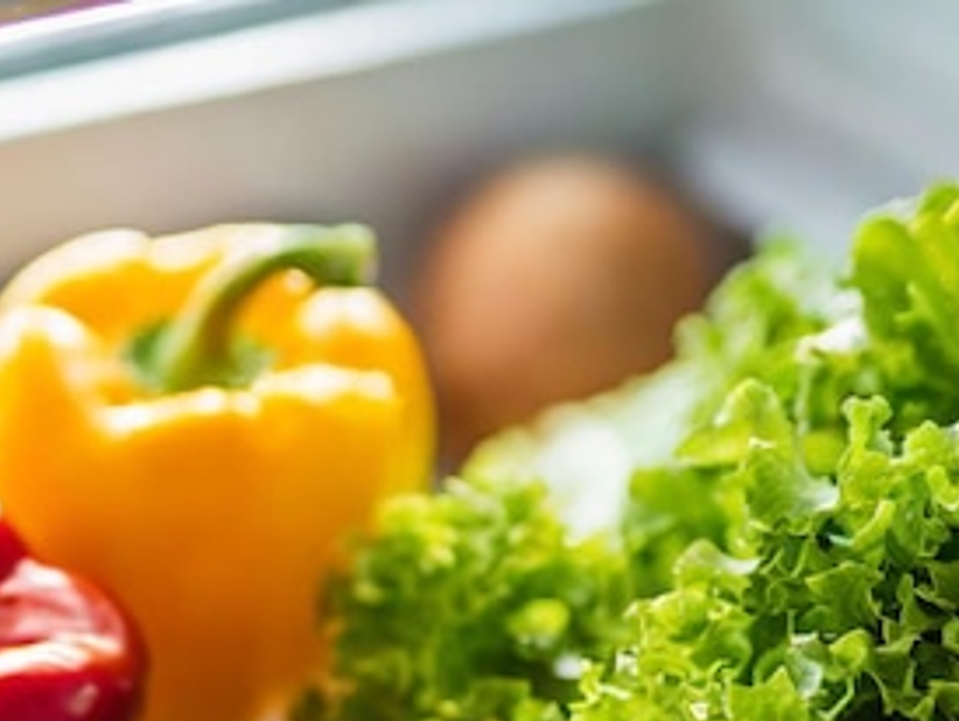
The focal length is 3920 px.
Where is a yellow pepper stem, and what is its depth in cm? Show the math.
Pixel: (232, 285)
Edges: (145, 376), (358, 225)
Size in the image = √((358 − 145)² + (376 − 225)²) = 261 px
True size ≈ 4.8 cm
Distance from the camera = focal length × true size / size in the image = 3920 × 4.8 / 261 = 72.1 cm
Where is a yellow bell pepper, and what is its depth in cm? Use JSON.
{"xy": [197, 449], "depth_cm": 71.4}
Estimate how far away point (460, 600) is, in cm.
69.6
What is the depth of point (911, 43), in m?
0.830
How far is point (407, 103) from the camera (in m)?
0.832
